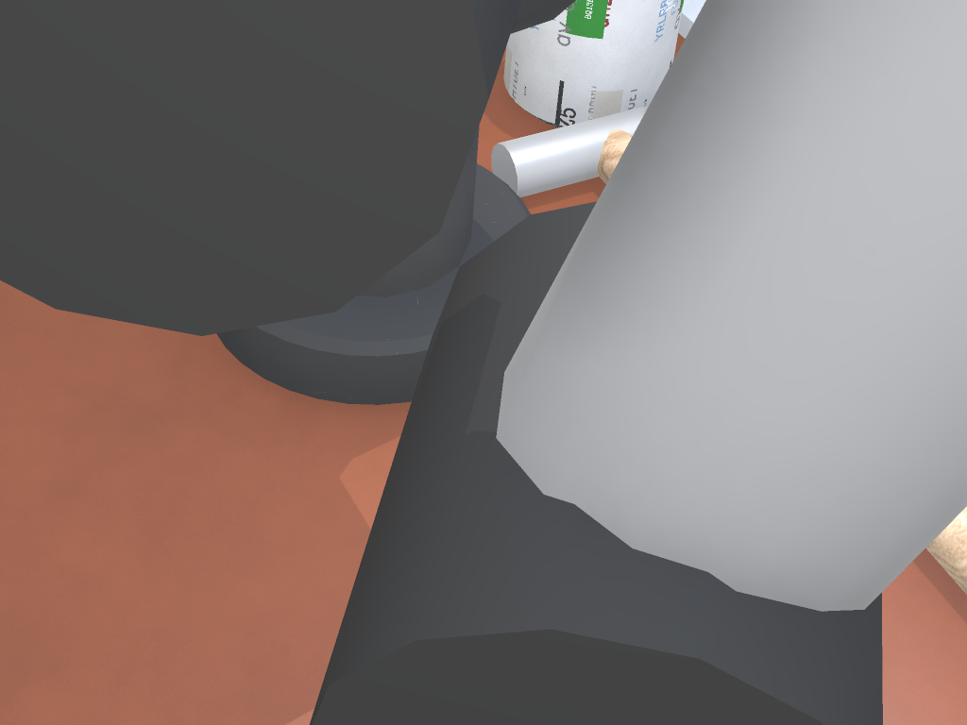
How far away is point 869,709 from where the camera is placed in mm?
248

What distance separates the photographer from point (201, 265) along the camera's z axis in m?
0.212

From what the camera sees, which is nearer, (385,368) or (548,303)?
(548,303)

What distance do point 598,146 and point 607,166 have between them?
0.011 m

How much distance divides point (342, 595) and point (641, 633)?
0.305 m

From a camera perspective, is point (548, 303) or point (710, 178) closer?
point (710, 178)

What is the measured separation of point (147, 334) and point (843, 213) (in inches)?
18.08

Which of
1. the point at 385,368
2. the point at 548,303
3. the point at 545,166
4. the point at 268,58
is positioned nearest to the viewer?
the point at 268,58

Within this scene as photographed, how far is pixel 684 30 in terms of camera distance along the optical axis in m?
0.797

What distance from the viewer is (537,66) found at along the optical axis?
0.708 meters

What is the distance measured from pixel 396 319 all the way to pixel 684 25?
0.312 metres

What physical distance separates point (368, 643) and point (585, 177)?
0.468m

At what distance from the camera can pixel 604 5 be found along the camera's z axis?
0.673 m

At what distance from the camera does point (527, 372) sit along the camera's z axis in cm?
25.7

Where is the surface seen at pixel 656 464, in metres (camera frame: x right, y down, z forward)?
(0.027, 0.016, 0.228)

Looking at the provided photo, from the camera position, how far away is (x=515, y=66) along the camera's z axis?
2.376ft

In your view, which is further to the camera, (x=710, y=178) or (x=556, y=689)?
(x=556, y=689)

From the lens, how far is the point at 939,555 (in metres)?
0.534

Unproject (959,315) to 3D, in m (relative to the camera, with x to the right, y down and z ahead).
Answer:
(0.062, -0.006, 0.191)

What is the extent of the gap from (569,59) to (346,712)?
19.33 inches

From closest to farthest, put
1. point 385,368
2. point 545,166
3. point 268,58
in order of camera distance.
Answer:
1. point 268,58
2. point 385,368
3. point 545,166

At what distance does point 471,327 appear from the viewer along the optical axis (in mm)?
301

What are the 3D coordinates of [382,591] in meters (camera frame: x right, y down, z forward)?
(-0.018, 0.040, 0.256)
